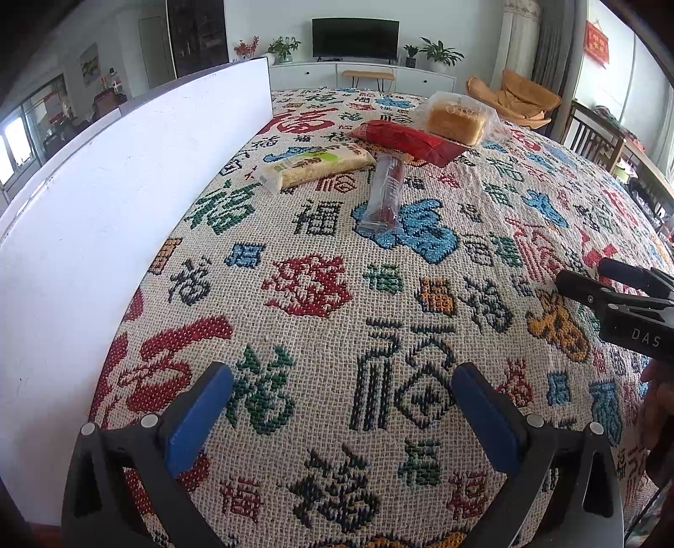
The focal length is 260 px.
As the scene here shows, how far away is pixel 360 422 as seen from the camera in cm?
9.8

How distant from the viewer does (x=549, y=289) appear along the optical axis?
0.14 metres

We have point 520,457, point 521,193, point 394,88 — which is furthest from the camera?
point 394,88

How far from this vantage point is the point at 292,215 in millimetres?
172

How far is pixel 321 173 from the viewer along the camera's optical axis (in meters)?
0.20

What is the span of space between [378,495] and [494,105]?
2.03 meters

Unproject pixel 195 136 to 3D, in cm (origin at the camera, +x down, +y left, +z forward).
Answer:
(-12.5, 11.9, 16.1)

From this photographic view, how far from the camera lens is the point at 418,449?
0.297ft

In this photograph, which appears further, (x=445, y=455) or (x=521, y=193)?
(x=521, y=193)

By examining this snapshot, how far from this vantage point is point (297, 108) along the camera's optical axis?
339 mm

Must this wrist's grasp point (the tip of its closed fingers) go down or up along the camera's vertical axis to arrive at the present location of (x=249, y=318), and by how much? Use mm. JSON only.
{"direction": "up", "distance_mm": 20}

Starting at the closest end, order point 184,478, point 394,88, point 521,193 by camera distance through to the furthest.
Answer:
1. point 184,478
2. point 521,193
3. point 394,88

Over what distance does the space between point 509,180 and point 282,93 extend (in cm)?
47.1

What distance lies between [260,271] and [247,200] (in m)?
0.08

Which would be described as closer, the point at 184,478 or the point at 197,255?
the point at 184,478

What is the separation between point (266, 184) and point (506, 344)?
0.20 meters

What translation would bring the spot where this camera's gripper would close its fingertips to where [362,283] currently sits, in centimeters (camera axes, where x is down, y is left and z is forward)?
(-3.8, -1.2, 1.0)

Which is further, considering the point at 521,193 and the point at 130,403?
the point at 521,193

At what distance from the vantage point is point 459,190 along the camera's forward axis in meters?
0.20

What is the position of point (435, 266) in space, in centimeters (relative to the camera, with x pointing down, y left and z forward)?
(-1.4, -5.6, 14.7)

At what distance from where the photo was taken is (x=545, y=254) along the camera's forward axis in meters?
0.16

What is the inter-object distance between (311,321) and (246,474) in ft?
0.26

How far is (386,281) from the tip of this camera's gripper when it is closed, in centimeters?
4.8

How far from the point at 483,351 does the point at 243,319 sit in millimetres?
124

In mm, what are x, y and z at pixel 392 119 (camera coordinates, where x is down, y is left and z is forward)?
(-245, -74, 311)

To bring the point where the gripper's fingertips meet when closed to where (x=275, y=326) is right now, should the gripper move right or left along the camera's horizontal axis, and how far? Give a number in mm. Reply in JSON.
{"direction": "left", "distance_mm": 32}

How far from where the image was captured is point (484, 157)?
0.25 m
